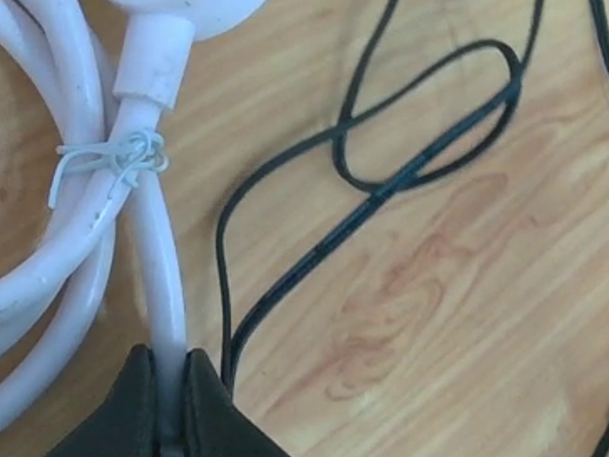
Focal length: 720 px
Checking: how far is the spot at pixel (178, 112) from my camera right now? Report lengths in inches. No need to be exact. Somewhere near 6 inches.
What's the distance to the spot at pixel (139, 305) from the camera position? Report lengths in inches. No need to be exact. I'd say 6 inches.
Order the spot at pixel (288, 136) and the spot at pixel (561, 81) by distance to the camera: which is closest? the spot at pixel (288, 136)
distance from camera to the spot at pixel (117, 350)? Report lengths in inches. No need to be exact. It's 6 inches away.
